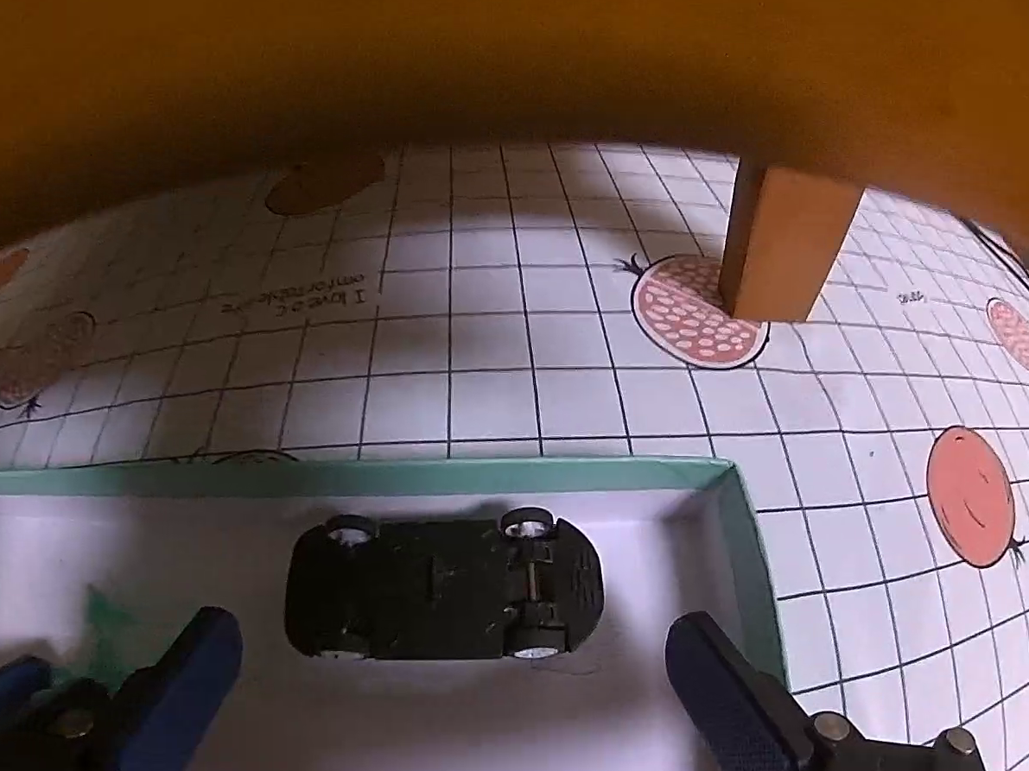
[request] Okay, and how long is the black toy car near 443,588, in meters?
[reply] roughly 0.073 meters
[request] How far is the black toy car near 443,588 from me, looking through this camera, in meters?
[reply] roughly 0.115 meters
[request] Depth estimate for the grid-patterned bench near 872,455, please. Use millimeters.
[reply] roughly 149 millimeters
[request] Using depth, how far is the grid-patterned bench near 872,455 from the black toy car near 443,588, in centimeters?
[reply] roughly 16.2 centimeters
